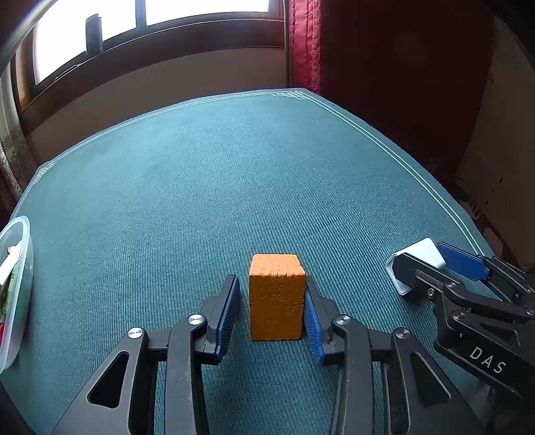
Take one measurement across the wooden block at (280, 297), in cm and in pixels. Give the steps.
Real size: about 2.8 cm
Edge pixels: (249, 297), (303, 297)
Size in the image = 303 - 249 = 54 px
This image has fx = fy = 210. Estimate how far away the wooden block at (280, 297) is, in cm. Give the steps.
Distance from the camera = focal length * real size / size in the image = 210 * 2.8 / 54 = 10.9 cm
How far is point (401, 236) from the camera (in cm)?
15.5
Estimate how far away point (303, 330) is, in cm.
11.0
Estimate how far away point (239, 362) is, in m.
0.097
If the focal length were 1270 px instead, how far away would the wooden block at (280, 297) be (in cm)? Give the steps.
Distance from the camera = focal length * real size / size in the image = 1270 * 2.8 / 54 = 65.9 cm
